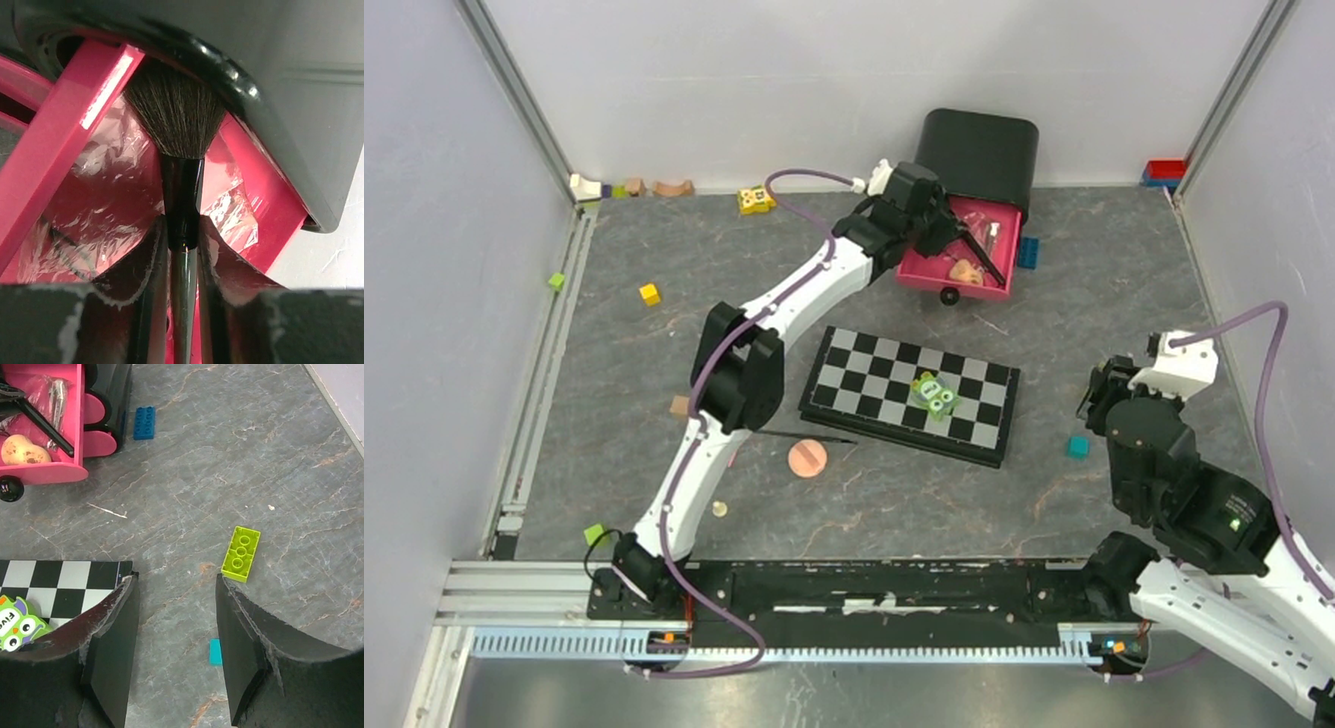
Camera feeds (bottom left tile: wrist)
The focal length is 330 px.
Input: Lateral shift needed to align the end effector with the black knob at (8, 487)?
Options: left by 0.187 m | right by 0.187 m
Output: left by 0.187 m
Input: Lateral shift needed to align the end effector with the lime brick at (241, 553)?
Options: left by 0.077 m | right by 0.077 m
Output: right by 0.077 m
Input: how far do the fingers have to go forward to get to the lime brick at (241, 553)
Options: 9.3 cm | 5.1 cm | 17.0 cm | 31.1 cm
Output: 17.0 cm
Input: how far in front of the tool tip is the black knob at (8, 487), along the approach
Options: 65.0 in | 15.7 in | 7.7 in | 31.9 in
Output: 7.7 in
